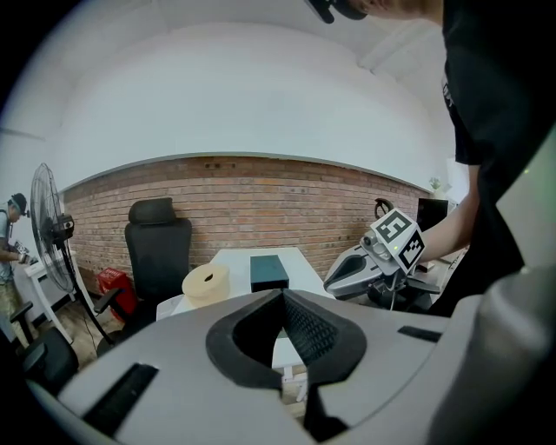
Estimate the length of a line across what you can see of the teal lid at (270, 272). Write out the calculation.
Real size ≈ 14.8 cm
Edges: (250, 274), (285, 271)
Size in pixels = √((285 − 250)² + (274 − 271)²) = 35 px
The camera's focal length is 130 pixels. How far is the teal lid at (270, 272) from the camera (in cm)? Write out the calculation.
Depth = focal length × real size ÷ size in pixels = 130 × 14.8 ÷ 35 = 55.0 cm
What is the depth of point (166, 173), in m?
0.787
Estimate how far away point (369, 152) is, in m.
0.978
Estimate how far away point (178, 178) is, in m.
0.818
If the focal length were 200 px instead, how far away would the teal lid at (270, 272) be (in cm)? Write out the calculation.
Depth = focal length × real size ÷ size in pixels = 200 × 14.8 ÷ 35 = 84.6 cm
